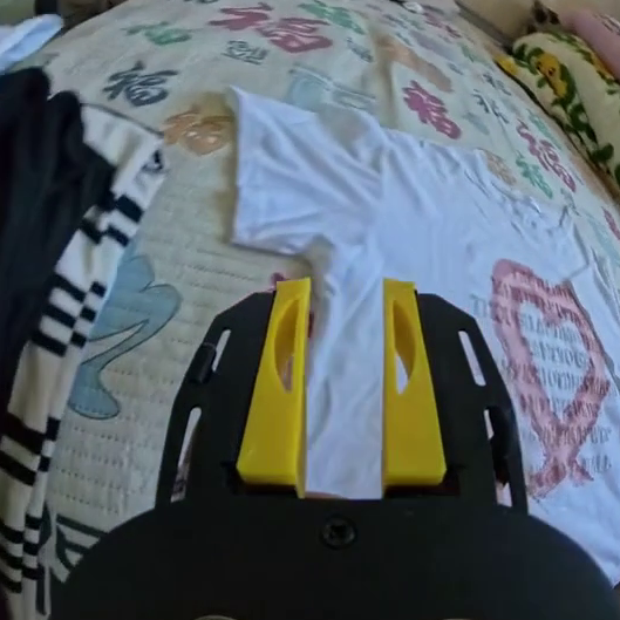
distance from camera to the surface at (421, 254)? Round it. 33 centimetres
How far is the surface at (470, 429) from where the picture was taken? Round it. 7 centimetres
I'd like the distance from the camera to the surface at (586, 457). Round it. 30 centimetres
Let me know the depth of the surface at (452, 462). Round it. 6 centimetres
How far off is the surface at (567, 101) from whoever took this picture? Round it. 86 centimetres
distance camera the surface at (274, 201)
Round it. 30 centimetres
